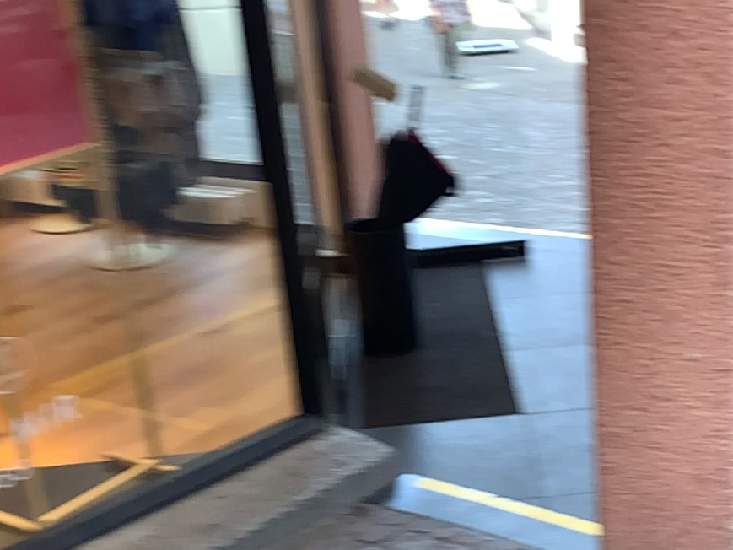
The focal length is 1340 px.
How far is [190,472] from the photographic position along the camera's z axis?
11.5ft

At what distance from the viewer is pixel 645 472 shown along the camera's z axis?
8.41ft

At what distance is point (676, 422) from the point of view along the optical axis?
2466mm

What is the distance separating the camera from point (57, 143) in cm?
324

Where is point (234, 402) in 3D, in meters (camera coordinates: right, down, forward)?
(-0.48, 0.47, 4.97)

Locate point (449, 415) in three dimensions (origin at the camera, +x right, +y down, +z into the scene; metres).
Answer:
(0.29, 0.49, 4.66)

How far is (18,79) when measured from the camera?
3.14 metres

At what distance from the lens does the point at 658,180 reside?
238cm

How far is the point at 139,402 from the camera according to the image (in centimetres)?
497

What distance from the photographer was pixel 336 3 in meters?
3.43

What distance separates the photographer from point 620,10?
2313 mm
